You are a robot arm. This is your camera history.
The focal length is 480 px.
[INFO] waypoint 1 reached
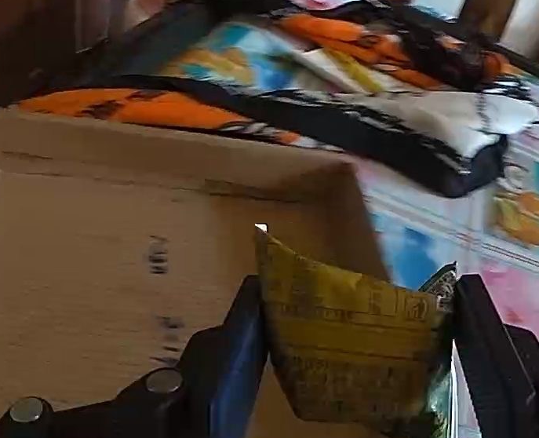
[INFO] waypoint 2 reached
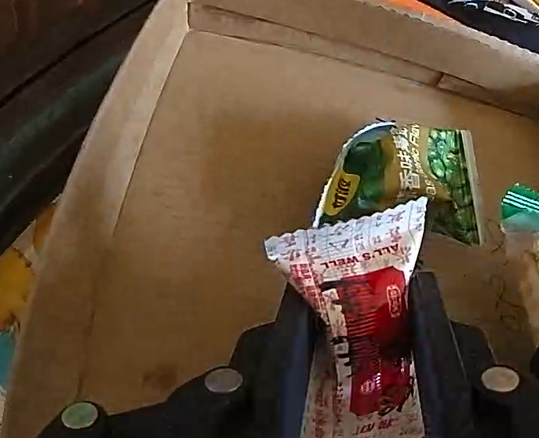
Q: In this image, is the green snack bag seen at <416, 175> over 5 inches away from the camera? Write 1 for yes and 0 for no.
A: 1
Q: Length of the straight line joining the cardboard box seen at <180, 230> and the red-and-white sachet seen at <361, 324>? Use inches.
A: Around 3.1 inches
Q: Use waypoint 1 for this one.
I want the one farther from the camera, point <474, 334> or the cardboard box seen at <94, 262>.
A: The cardboard box seen at <94, 262>
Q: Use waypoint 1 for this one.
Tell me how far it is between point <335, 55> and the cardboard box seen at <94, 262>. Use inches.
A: Around 11.2 inches
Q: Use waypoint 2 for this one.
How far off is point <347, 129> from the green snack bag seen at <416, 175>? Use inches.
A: Around 2.0 inches
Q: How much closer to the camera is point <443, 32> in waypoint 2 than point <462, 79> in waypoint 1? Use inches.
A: 7.4 inches
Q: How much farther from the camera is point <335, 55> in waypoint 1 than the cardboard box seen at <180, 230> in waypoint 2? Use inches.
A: 9.5 inches
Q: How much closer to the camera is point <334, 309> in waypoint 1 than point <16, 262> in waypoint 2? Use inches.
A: 2.0 inches
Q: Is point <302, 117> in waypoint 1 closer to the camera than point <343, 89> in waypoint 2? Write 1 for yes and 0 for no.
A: 0
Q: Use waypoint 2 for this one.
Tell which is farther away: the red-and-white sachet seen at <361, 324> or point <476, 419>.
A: The red-and-white sachet seen at <361, 324>
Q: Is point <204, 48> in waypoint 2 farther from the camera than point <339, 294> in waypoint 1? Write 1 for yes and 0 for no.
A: 1
